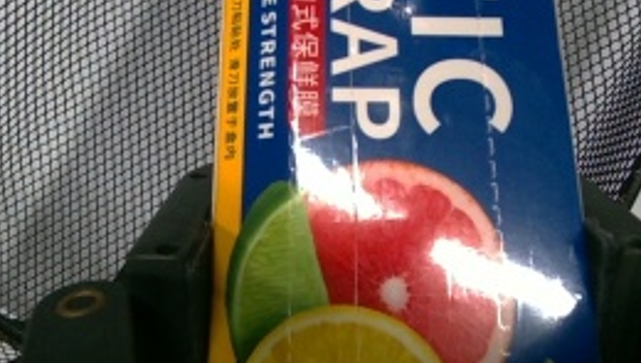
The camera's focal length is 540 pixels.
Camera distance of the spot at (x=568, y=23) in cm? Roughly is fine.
18
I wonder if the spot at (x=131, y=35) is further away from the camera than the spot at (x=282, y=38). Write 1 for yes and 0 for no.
1
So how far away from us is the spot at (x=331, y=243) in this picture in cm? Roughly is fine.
7
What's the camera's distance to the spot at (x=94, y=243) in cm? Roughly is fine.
20
